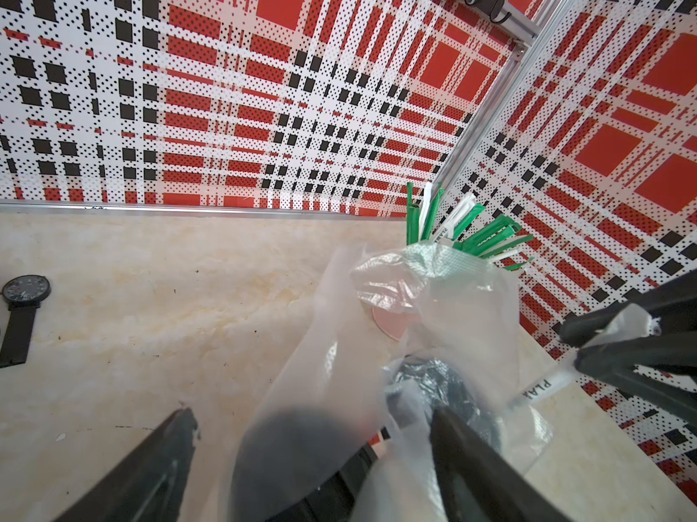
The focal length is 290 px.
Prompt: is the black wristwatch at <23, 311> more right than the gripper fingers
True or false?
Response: False.

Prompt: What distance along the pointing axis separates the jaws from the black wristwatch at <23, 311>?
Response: Approx. 20.1 cm.

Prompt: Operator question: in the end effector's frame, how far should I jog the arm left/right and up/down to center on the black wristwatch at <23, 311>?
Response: 31.6 cm left, then 10.7 cm down.

